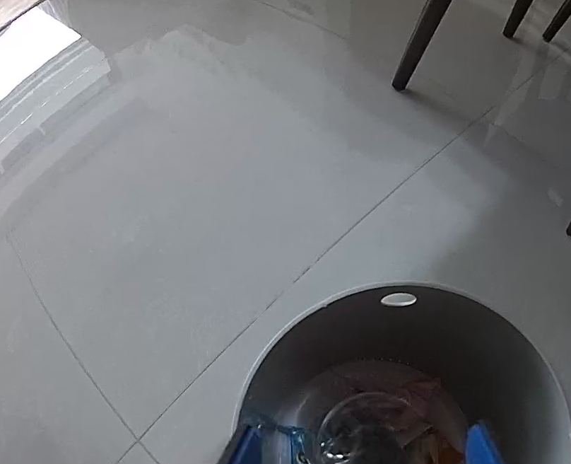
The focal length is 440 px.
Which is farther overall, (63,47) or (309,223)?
(63,47)

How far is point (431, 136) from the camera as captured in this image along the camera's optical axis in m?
0.70

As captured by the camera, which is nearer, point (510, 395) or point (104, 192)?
point (510, 395)

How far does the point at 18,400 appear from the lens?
525 mm

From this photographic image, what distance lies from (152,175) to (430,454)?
1.941ft

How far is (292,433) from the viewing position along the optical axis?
1.432 ft

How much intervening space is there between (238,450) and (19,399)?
0.61 m

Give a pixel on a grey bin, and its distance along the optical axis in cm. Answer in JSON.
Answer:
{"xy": [524, 359], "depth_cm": 25.1}

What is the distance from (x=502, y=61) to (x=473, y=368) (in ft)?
2.50

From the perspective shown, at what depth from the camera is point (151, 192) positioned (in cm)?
68.7

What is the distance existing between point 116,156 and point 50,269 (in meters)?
0.23

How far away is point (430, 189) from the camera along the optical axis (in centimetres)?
63.6

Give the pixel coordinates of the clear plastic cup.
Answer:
[362, 451]

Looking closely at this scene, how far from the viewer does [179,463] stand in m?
0.46

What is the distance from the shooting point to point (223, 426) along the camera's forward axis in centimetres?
48.3

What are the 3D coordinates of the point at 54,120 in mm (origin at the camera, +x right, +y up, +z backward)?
(-520, 270, -851)

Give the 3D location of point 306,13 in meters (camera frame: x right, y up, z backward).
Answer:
(0.027, 0.533, -0.956)

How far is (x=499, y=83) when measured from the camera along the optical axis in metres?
0.77
